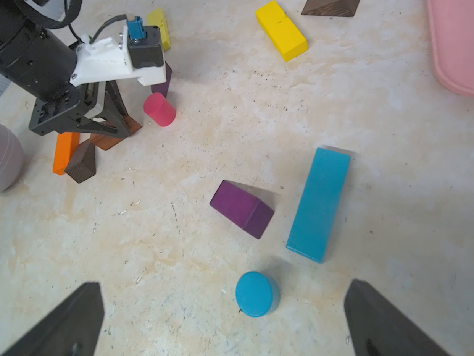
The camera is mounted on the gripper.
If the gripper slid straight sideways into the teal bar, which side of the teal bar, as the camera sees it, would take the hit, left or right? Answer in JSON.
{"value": "left"}
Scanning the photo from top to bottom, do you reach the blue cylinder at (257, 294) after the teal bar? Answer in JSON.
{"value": "yes"}
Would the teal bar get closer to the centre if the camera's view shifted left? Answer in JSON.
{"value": "no"}
